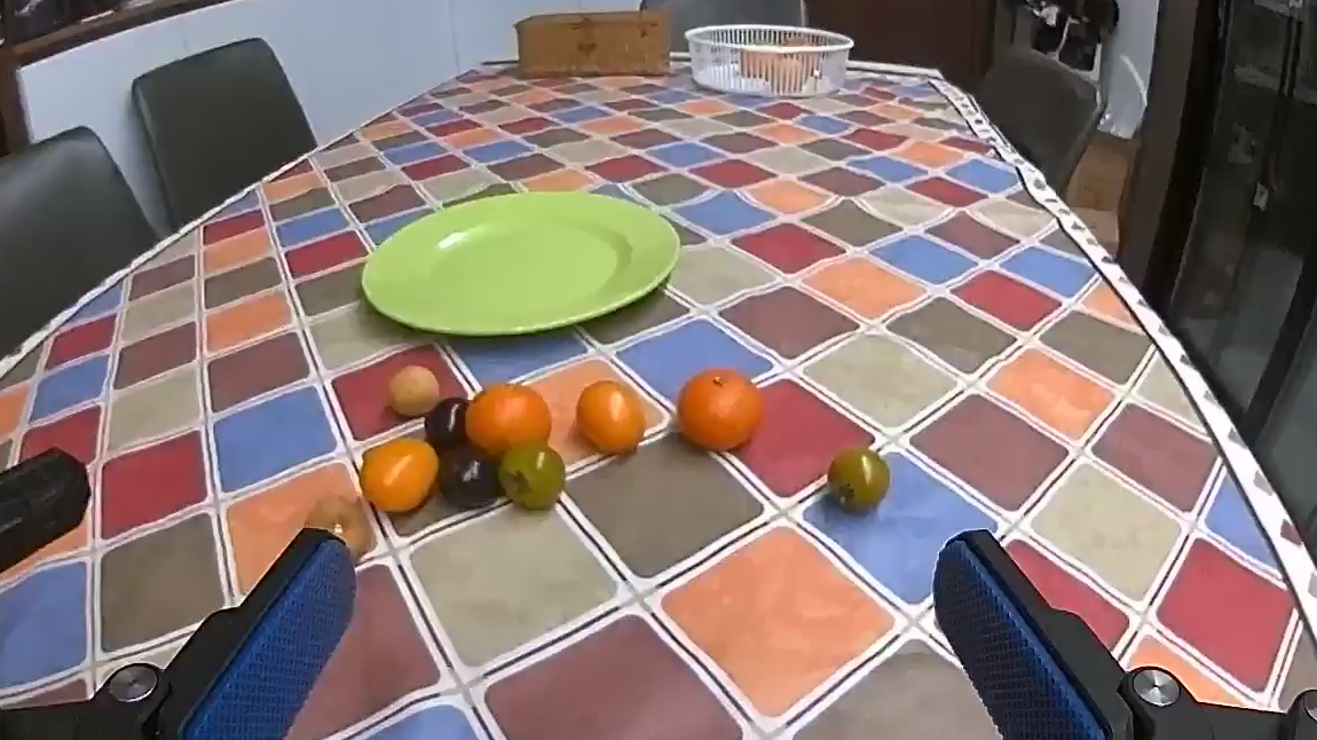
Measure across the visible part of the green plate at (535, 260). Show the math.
Real size ≈ 21.6 cm
Edges: (363, 279), (678, 247)
Size in the image = √((678 − 363)² + (279 − 247)²) = 317 px
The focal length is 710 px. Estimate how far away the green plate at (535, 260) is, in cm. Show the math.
Depth = focal length × real size / size in the image = 710 × 21.6 / 317 = 48.4 cm
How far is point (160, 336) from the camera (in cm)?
43.5
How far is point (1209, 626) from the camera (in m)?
0.21
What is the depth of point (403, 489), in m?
0.28
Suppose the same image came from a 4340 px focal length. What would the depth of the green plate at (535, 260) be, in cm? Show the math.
Depth = focal length × real size / size in the image = 4340 × 21.6 / 317 = 295.7 cm
